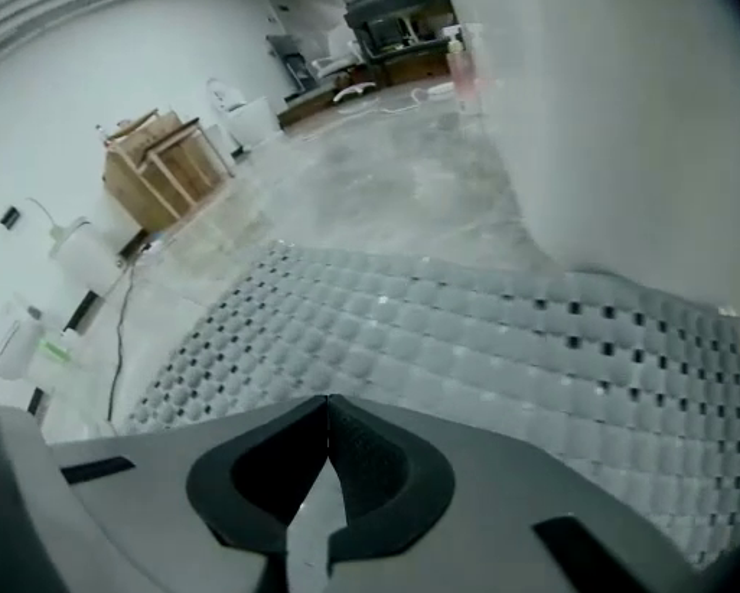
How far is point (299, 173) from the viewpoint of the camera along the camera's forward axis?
0.591m

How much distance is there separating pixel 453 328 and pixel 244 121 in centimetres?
285.2

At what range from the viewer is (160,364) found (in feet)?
0.832

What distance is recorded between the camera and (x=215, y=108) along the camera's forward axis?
1645mm

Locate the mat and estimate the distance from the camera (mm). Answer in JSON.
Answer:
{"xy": [483, 336], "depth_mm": 170}

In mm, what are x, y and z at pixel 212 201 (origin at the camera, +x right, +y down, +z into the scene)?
(-773, -480, 861)

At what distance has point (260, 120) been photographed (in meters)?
1.786

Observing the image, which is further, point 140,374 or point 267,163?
point 267,163

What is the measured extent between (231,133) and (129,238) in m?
1.682

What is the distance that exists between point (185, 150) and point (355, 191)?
1.551 meters

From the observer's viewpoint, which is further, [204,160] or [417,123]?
[204,160]

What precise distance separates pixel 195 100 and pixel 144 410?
3.058m

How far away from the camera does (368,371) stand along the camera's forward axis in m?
0.177

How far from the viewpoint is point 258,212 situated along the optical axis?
494 millimetres

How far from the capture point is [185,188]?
3.659 ft

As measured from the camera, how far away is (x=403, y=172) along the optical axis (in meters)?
0.387

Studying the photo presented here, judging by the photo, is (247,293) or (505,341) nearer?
(505,341)

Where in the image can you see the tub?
(612, 90)

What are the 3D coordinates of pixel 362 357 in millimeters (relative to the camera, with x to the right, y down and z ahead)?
(-5, 52, 187)
